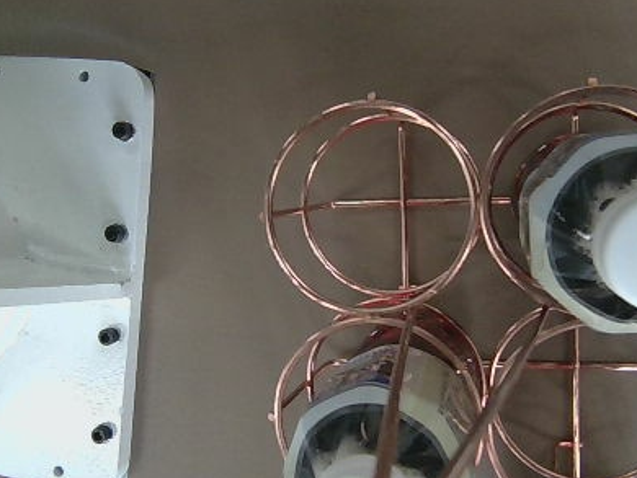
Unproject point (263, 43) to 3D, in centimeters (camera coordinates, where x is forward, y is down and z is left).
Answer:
(43.1, -11.0, 3.1)

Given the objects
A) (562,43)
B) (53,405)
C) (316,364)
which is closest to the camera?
(562,43)

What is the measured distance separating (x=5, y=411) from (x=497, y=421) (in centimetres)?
29.8

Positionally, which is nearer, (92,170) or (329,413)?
(329,413)

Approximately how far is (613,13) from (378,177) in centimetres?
14.4

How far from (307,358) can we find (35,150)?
0.670ft

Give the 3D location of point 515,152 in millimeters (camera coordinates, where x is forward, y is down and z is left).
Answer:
(400, -45, -103)

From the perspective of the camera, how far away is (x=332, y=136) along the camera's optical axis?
1.388 ft

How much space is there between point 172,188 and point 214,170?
2.9 centimetres

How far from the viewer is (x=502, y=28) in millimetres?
399

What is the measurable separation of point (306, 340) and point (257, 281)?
4.4cm

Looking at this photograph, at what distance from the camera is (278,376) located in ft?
1.437

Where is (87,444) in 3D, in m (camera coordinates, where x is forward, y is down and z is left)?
(0.457, 0.124, 0.140)

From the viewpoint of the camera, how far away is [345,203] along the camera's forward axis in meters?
0.421

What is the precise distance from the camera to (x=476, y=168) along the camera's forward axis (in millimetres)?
403

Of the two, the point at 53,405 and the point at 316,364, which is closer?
the point at 316,364

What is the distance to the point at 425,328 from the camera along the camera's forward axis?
0.409m

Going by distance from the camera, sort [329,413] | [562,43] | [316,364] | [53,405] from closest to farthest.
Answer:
[329,413], [562,43], [316,364], [53,405]

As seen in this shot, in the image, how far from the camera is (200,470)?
1.484 ft

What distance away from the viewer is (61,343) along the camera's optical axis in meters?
0.458

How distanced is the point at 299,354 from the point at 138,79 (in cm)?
18.4

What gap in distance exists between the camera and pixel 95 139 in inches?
17.56
